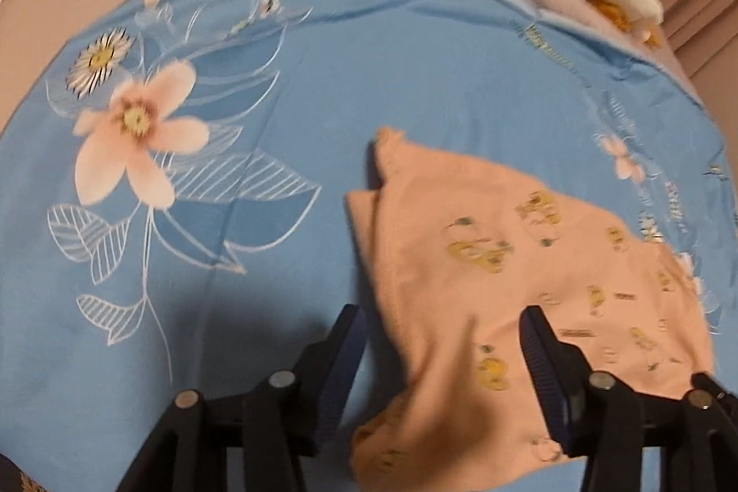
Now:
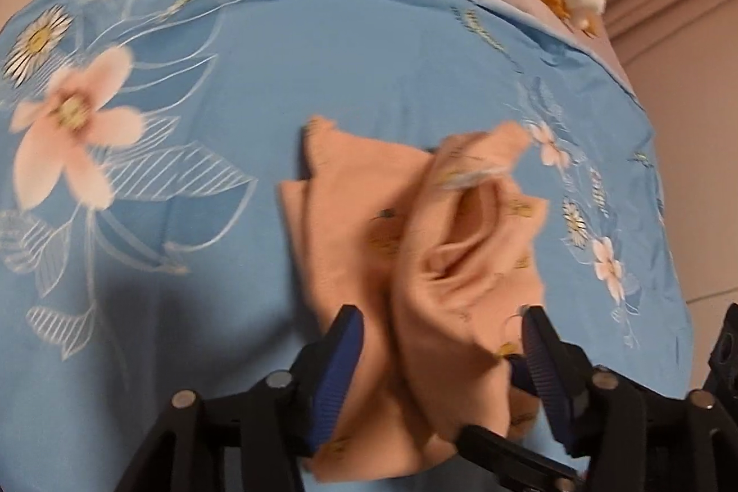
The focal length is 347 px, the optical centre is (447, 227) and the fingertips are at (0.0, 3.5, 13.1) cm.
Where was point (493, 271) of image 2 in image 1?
[571, 280]
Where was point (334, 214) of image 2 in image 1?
[404, 223]
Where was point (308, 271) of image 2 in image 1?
[376, 276]
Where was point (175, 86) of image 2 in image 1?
[240, 99]
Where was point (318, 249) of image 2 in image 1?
[388, 256]
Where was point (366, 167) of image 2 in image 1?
[438, 178]
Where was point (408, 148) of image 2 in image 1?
[480, 160]
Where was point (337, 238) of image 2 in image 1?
[407, 246]
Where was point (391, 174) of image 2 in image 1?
[463, 185]
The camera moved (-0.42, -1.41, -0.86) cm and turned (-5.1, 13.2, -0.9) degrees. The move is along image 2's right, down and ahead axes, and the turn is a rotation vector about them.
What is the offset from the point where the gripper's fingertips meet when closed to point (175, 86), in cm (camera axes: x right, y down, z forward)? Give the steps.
Same point in image 1: (240, 99)
Lens distortion: too large to triangulate
Depth by eye ≈ 15.1 cm
Right of the camera ≈ -16.8 cm
Down from the camera ≈ -8.7 cm
From the fingertips = (right, down, depth) − fingertips = (-16.8, -8.7, 15.1) − (0.0, 3.5, 13.1) = (-16.8, -12.2, 2.0) cm
Is that point where the fingertips would close? no
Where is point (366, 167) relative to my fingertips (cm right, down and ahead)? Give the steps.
Same point in image 1: (438, 178)
Lens distortion: small
Without the rotation = (438, 178) rotated by (5.1, -13.2, 0.9) degrees = (356, 143)
Disparity in y = 143 − 167 = -24 px
Pixels from centre = 143 − 227 = -84 px
Depth = (focal length × move down − pixels from centre × move ahead) / disparity = (347 × (-1.41) − (-84) × (-0.86)) / (-24) = (-489.27 − 72.24) / (-24) = -561.51 / (-24) = 23.4 cm
Right of the camera ≈ -5.6 cm
Down from the camera ≈ -4.2 cm
From the fingertips = (right, down, depth) − fingertips = (-5.6, -4.2, 23.4) − (0.0, 3.5, 13.1) = (-5.6, -7.7, 10.3) cm
Is that point where the fingertips would close? no
